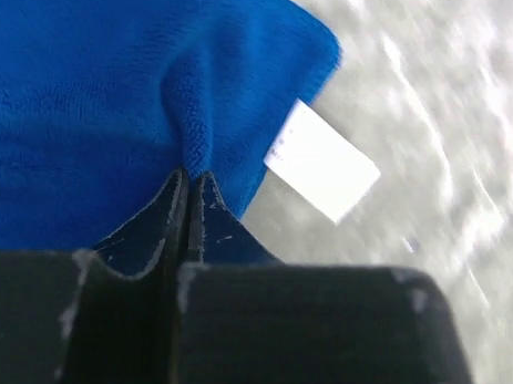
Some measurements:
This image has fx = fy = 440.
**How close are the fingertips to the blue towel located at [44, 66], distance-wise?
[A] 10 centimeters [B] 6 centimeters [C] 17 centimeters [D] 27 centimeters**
[B] 6 centimeters

